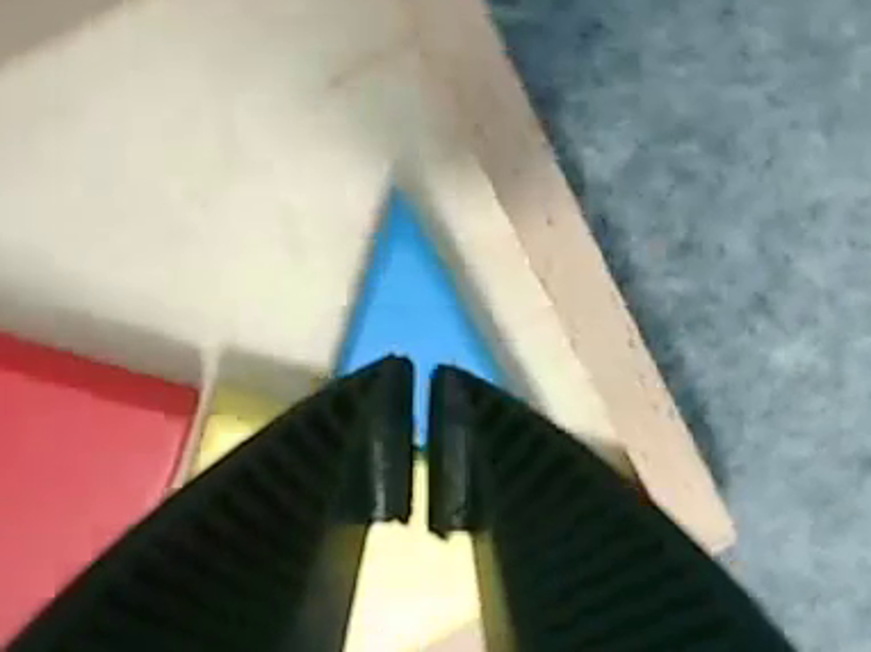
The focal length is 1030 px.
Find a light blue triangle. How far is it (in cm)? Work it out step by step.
Location: (413, 315)
Edge pixels: (338, 358), (458, 291)
Size in the image = sqrt((458 - 338)**2 + (358 - 291)**2) = 137 px
True size ~ 2.0 cm
Depth = focal length * true size / size in the image = 1030 * 2.0 / 137 = 15.0 cm
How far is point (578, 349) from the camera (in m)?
0.15
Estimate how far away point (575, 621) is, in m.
0.09
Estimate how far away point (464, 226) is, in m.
0.15
